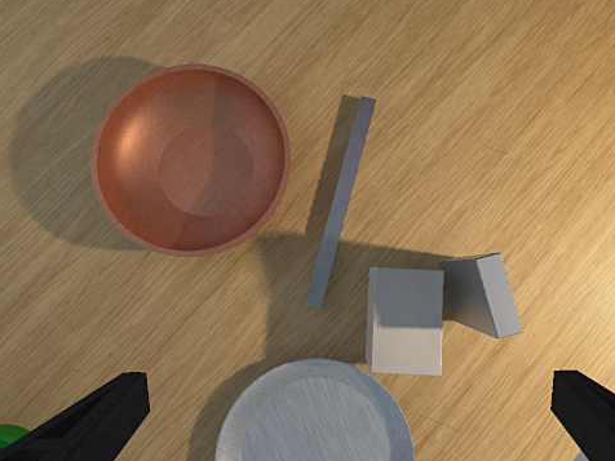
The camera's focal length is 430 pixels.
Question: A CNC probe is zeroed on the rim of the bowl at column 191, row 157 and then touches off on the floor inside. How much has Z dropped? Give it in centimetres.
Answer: 4.0 centimeters

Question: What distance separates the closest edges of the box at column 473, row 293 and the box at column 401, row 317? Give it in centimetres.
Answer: 1.1 centimeters

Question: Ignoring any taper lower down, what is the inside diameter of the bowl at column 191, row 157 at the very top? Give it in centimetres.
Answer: 14.9 centimeters

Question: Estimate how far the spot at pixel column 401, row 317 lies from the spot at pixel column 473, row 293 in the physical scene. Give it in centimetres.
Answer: 5.6 centimeters

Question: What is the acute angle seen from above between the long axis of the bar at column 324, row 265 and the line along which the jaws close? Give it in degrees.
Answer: 75°

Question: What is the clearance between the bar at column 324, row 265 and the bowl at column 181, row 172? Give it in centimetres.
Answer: 4.3 centimeters

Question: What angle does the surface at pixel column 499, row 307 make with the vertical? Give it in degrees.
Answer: 90°

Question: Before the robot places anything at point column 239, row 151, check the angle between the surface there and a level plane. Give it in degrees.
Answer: 0°

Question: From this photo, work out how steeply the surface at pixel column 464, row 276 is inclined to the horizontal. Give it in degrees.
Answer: 90°

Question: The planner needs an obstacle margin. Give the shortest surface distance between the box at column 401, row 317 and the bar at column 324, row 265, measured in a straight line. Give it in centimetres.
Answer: 3.2 centimeters

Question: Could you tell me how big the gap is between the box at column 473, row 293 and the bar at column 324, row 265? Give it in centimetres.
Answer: 9.1 centimeters

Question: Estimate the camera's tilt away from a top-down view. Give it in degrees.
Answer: 7°

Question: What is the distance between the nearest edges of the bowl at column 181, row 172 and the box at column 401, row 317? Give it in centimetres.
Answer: 9.0 centimeters

